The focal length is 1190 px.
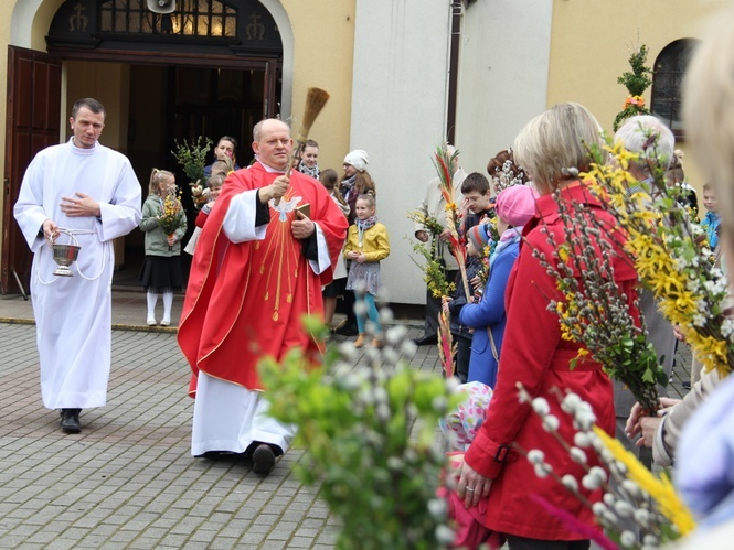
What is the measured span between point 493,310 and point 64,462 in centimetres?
314

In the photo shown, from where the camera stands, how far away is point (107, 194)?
8269mm

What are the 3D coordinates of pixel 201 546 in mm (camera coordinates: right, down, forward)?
(-766, 1256, 5507)

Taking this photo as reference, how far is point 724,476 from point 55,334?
7.50 meters

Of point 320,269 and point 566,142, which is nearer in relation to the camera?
point 566,142

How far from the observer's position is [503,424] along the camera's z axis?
3.42m

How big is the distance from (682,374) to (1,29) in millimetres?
9164

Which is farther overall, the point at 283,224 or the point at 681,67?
the point at 681,67

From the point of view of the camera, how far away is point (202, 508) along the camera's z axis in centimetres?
616

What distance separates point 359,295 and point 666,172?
1.51 m

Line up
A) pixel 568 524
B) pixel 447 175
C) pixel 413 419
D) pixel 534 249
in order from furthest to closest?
1. pixel 447 175
2. pixel 534 249
3. pixel 568 524
4. pixel 413 419

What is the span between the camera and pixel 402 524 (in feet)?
3.51

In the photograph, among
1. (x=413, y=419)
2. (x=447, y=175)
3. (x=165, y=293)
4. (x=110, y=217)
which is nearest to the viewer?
(x=413, y=419)

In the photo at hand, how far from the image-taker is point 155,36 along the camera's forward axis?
15200mm

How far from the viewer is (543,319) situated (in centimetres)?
336

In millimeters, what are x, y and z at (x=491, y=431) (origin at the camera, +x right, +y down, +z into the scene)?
(361, 454, 3456)

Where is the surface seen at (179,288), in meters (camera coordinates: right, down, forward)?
(-2.10, 0.15, 13.35)

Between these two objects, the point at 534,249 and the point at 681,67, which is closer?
the point at 534,249

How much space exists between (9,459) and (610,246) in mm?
4998

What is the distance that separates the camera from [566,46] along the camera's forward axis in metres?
15.0

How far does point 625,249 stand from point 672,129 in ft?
43.6

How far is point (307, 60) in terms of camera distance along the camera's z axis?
14.5 metres

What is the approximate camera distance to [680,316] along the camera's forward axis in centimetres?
253
